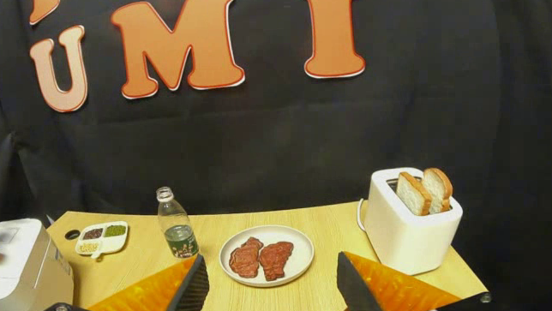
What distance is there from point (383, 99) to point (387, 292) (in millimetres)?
682

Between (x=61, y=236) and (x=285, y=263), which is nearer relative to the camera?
(x=285, y=263)

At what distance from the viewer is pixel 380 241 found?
19.24 inches

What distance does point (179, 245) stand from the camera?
47.4cm

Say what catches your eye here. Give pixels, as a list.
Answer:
- water bottle [178,226]
- cooker [15,264]

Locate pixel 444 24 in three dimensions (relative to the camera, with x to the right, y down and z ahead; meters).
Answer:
(0.487, -0.410, 0.591)

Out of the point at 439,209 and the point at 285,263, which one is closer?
the point at 439,209

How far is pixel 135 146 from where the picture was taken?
0.750 meters

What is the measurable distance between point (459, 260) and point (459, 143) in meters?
0.443

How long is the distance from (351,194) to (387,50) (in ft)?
1.567

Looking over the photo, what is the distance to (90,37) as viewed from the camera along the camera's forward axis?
1.996ft

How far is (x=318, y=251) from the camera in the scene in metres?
0.557

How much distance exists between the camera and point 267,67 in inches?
26.19

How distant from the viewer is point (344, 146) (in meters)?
0.747

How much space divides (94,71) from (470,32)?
1.132 m

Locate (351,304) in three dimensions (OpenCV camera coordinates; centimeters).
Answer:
(3.9, 8.8, 12.0)

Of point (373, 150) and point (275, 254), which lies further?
point (373, 150)

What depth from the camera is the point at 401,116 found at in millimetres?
709
